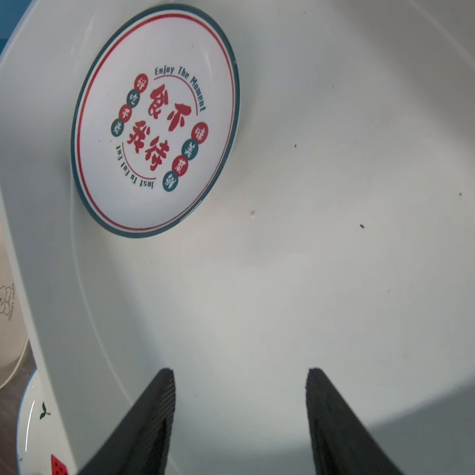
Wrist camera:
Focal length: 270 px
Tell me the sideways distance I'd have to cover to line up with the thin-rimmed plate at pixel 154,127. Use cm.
7.4 left
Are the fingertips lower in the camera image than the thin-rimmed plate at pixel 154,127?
yes
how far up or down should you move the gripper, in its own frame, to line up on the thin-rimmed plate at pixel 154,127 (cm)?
5.6 up
